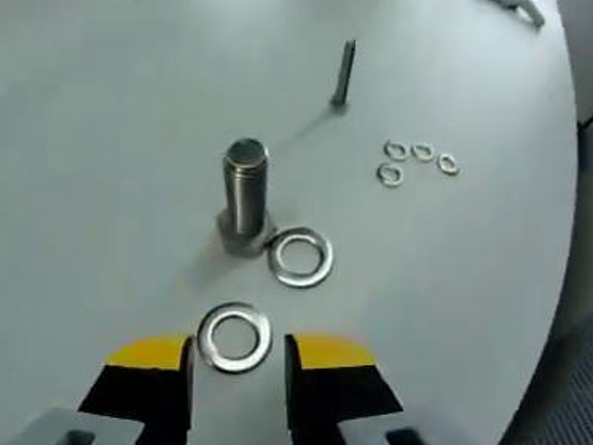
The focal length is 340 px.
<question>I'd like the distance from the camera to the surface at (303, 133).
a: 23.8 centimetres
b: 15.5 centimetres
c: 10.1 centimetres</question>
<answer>a: 23.8 centimetres</answer>
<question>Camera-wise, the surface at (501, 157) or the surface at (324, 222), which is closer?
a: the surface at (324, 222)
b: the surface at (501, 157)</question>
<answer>a: the surface at (324, 222)</answer>
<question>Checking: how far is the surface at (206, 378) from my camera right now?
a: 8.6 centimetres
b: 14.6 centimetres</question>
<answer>b: 14.6 centimetres</answer>
